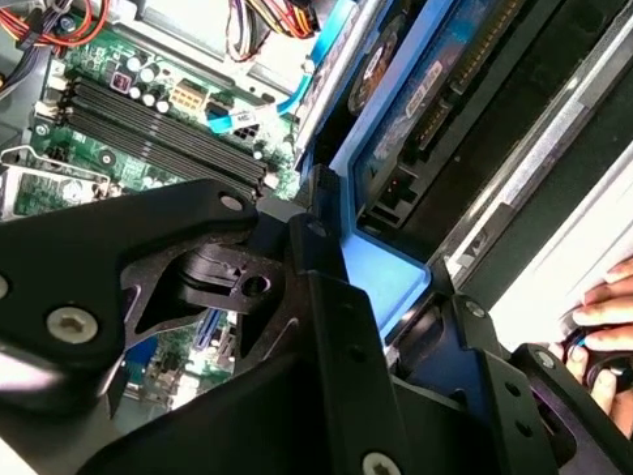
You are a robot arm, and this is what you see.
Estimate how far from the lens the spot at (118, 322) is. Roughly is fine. Approximately 7 cm.
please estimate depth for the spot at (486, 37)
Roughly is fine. Approximately 12 cm.
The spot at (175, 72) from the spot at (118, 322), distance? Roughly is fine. Approximately 29 cm.
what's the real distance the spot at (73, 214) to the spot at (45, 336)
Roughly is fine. Approximately 3 cm.
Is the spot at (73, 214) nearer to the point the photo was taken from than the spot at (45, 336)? No.
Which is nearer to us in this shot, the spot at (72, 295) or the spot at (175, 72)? The spot at (72, 295).
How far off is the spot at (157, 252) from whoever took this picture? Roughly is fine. Approximately 9 cm.
